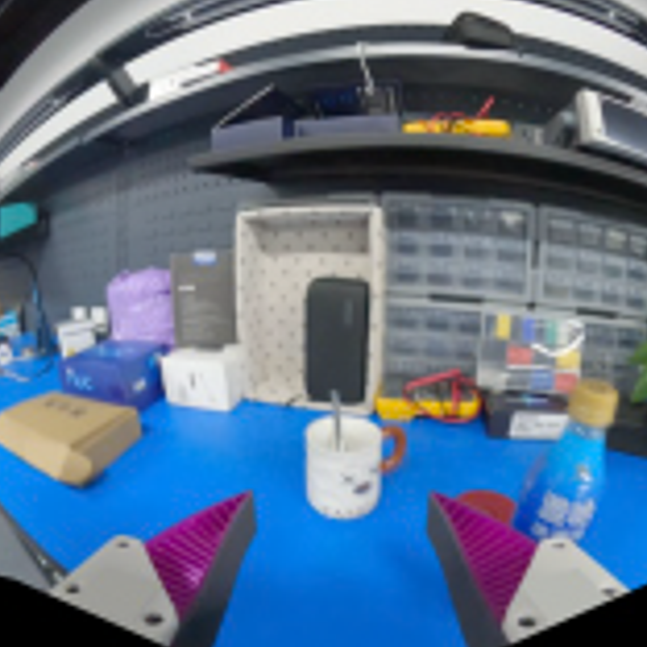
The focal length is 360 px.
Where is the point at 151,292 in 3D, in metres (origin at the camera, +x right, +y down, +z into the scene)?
(-0.371, -0.073, 0.718)

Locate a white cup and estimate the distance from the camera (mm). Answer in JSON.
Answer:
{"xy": [346, 466], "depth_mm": 334}

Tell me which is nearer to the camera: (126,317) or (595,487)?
(595,487)

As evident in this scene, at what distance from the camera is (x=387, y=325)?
66.2 cm

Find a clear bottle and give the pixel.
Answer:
(566, 483)

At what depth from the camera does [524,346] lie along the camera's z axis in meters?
0.55

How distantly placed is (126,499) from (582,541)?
1.795 feet

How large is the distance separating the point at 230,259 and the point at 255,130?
0.25 m

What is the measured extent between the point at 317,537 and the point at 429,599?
137mm

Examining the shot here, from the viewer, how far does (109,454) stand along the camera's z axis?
439 mm

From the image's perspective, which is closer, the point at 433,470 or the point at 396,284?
the point at 433,470

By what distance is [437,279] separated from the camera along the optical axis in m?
0.62

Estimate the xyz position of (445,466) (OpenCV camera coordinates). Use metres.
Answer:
(0.166, 0.193, 0.446)

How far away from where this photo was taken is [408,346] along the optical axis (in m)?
0.66

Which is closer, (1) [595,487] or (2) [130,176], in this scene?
(1) [595,487]

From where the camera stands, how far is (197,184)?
2.942 ft

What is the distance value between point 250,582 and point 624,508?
0.45 metres

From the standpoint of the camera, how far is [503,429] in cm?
50.2

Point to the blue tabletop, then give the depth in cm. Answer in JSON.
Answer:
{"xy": [329, 578], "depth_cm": 27.1}

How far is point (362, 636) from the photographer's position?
0.20 metres
